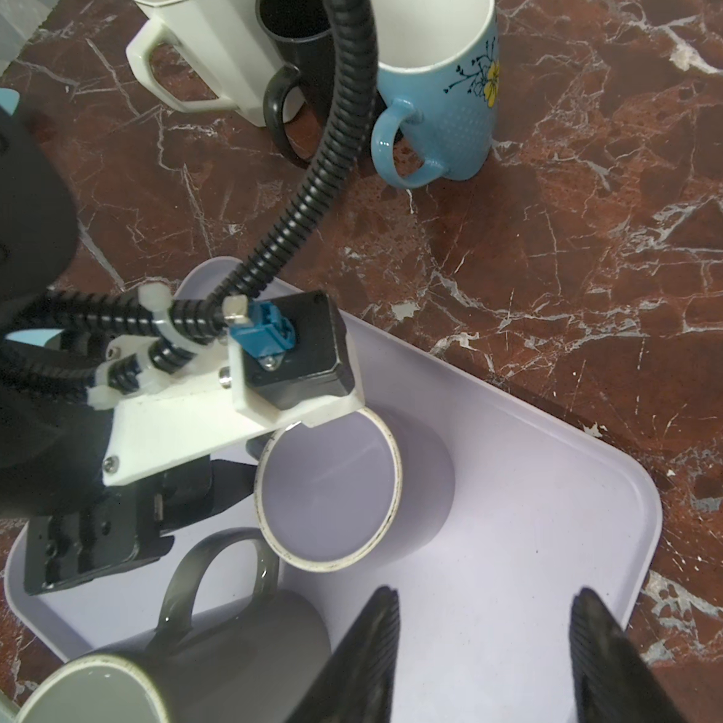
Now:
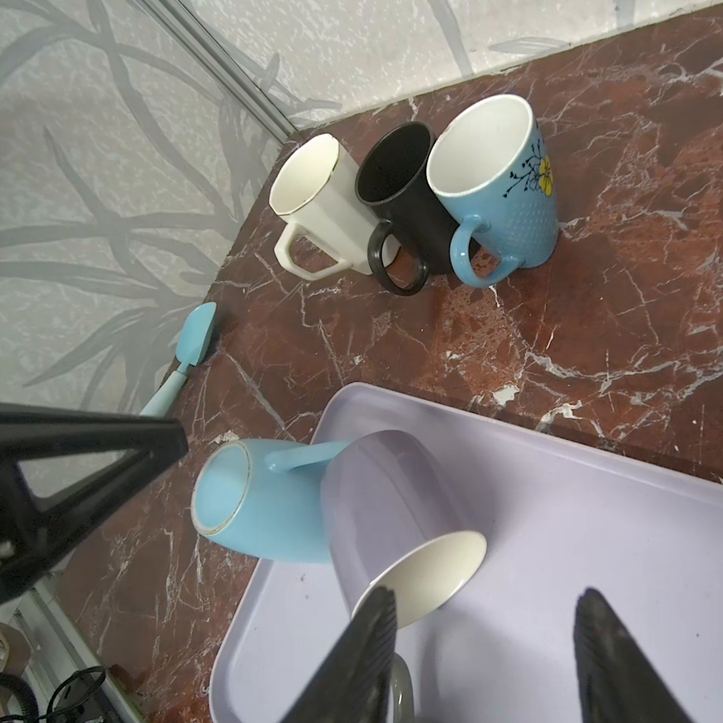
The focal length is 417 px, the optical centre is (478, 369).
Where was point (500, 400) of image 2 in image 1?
[398, 314]
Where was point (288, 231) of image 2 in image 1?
[150, 30]
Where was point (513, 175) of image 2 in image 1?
[460, 70]
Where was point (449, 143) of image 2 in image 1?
[393, 0]
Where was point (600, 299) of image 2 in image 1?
[517, 235]
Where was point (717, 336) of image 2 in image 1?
[610, 300]
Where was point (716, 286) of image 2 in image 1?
[620, 253]
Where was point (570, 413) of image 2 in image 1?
[467, 343]
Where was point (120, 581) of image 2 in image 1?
out of view
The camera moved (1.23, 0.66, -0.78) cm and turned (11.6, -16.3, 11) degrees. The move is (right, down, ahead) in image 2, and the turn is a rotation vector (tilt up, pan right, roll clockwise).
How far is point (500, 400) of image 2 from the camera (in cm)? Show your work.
Match in image 1: (398, 314)
Lens distortion: small
Without the rotation = (398, 314) rotated by (-11.6, 16.3, -11) degrees = (517, 404)
Disparity in x = 517 - 500 = 17 px
Pixels from centre = 517 - 478 = 39 px
Depth = (focal length · move right - pixels from centre · move ahead) / disparity = (417 · 1.23 - 39 · (-0.78)) / 17 = (512.91 - (-30.42)) / 17 = 543.33 / 17 = 32.0 cm
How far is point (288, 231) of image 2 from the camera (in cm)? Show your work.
Match in image 1: (150, 30)
Lens distortion: small, but non-square pixels can throw off triangulation
Depth by eye ≈ 37.5 cm
